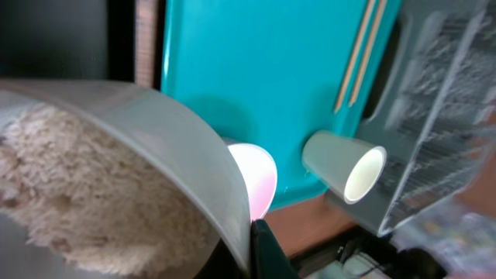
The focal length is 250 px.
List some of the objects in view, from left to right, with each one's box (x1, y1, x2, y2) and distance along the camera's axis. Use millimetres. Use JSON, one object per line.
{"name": "turquoise tray", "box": [161, 0, 400, 209], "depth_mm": 270}
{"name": "pink cup", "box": [227, 143, 277, 221], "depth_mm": 253}
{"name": "white cup", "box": [302, 131, 387, 205], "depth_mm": 291}
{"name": "gray dish rack", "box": [326, 0, 496, 236], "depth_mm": 318}
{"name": "wooden chopstick", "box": [334, 0, 376, 113], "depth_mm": 327}
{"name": "wooden chopstick", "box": [348, 0, 388, 107], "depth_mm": 330}

